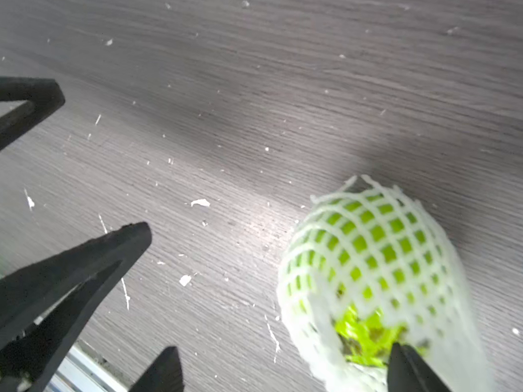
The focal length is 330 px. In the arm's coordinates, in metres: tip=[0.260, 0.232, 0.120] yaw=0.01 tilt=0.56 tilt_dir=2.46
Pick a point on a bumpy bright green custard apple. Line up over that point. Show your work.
Bumpy bright green custard apple: pixel (371, 286)
Spot straight below the gripper: (337, 298)
Error right in the image ≈ 0.011 m
Error up in the image ≈ 0.004 m
Image right, in the arm's axes = (cos(yaw), sin(yaw)) = (cos(0.01), sin(0.01)) = (1.000, 0.010)
Image up, in the arm's axes = (-sin(yaw), cos(yaw)) = (-0.010, 1.000)
Move = error right × image right + error up × image up = 0.011 × (1.000, 0.010) + 0.004 × (-0.010, 1.000) = (0.011, 0.004) m
New position = tip + move = (0.260, 0.232) + (0.011, 0.004) = (0.271, 0.236) m
Distance to move = √(0.011² + 0.004²) = 0.012 m
Already lined up (within 0.02 m)? 0.012 < 0.02, so yes
